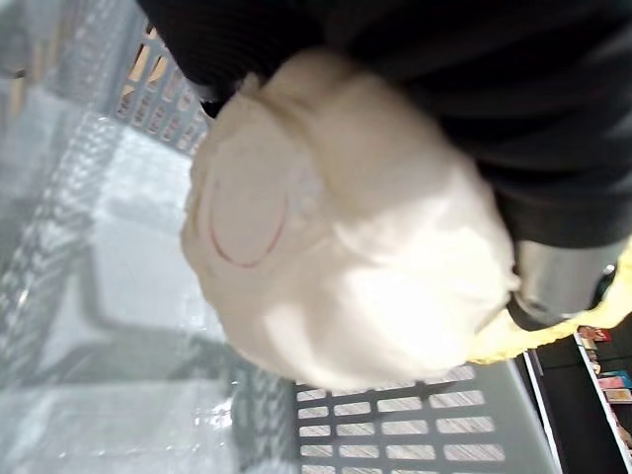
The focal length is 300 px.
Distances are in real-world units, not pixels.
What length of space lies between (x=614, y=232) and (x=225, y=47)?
0.312ft

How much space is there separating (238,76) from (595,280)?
105 millimetres

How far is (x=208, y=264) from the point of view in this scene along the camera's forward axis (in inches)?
3.11

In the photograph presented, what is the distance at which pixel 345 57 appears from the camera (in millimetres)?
63

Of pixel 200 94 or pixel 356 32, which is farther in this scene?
pixel 200 94

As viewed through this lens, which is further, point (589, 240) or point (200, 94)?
point (200, 94)

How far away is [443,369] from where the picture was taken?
2.90 inches

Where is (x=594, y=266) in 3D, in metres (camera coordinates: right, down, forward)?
(0.064, 0.005, 0.070)

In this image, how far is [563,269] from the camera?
7.1cm

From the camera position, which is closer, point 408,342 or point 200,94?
point 408,342

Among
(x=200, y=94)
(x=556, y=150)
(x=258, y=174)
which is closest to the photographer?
(x=556, y=150)

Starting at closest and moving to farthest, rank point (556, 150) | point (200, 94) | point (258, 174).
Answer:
point (556, 150)
point (258, 174)
point (200, 94)

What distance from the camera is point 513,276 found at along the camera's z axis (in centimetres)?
7.5

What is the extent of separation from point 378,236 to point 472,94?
29 mm

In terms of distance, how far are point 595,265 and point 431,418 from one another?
170 mm

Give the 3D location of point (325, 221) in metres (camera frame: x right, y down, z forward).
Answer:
(0.000, -0.005, 0.062)

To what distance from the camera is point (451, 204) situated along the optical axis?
2.37 inches

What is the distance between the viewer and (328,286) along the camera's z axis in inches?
2.47

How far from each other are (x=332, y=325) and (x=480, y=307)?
3.7 cm

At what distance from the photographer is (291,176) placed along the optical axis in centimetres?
6.6

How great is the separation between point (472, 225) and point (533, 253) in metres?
0.019

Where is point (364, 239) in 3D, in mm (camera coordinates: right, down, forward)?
(8, -1, 60)

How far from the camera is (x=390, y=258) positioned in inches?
2.41
